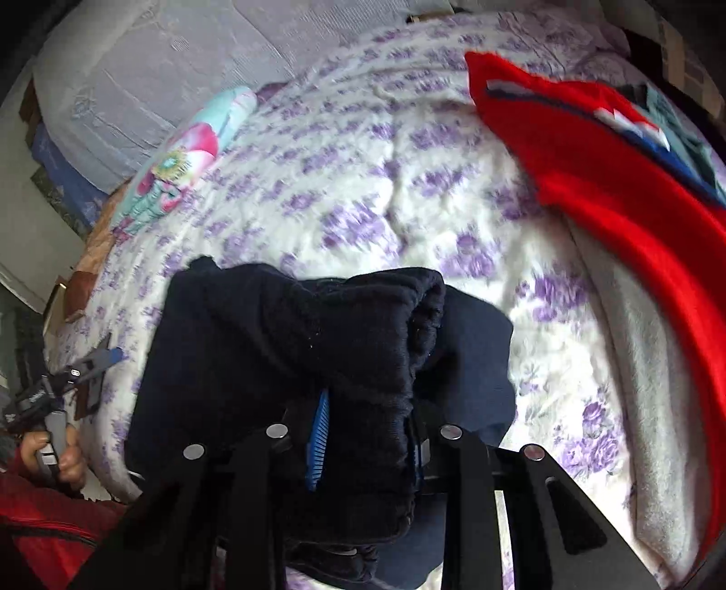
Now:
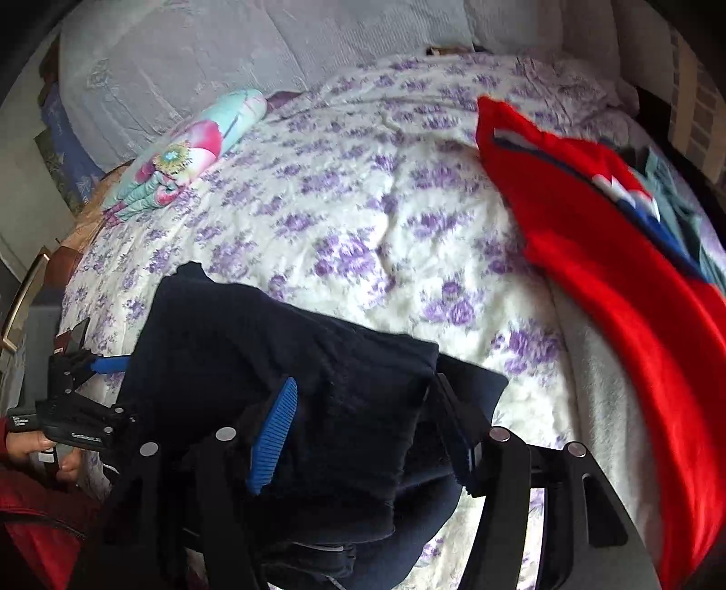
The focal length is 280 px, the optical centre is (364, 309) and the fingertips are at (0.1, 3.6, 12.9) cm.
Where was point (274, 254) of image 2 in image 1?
[281, 235]
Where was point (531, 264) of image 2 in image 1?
[545, 207]
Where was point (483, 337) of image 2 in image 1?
[506, 287]
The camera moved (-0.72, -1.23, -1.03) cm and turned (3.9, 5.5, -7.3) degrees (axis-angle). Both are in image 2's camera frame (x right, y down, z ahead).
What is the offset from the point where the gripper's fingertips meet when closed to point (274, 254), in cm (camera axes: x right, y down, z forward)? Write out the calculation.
Match in image 1: (281, 235)
Lens distortion: too large to triangulate
Depth ≈ 28.5 cm
Right of the camera ≈ -9.7 cm
Down from the camera ≈ -5.9 cm
Offset = (right, down, depth) - fingertips = (-9.7, -5.9, 28.5) - (0.1, 3.6, 12.9) = (-9.8, -9.5, 15.6) cm
If I closed now, would that point be between the fingertips? no
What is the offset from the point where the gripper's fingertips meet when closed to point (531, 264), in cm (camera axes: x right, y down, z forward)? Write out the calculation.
Match in image 1: (545, 207)
Lens distortion: too large to triangulate
Depth ≈ 21.3 cm
Right of the camera ≈ 14.6 cm
Down from the camera ≈ -3.9 cm
Offset = (right, down, depth) - fingertips = (14.6, -3.9, 21.3) - (0.1, 3.6, 12.9) = (14.5, -7.5, 8.4) cm
If I closed now, would that point be between the fingertips? no
